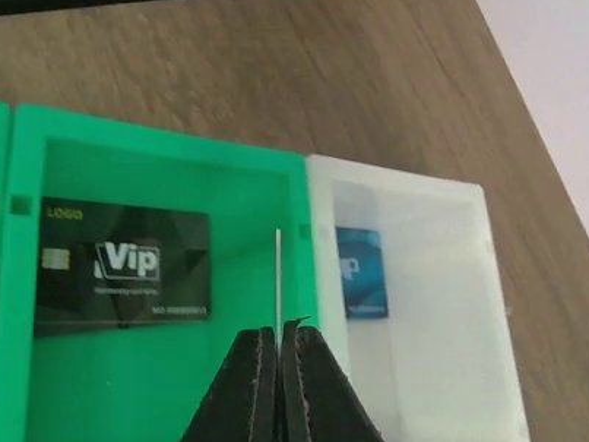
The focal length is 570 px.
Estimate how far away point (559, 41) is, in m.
0.49
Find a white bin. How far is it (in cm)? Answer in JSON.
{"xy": [431, 369], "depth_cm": 32.0}
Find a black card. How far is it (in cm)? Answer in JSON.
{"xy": [119, 265], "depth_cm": 26.2}
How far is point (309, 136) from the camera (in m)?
0.37
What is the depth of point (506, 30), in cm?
52.9
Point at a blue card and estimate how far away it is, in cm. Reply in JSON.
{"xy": [360, 245], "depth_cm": 35.1}
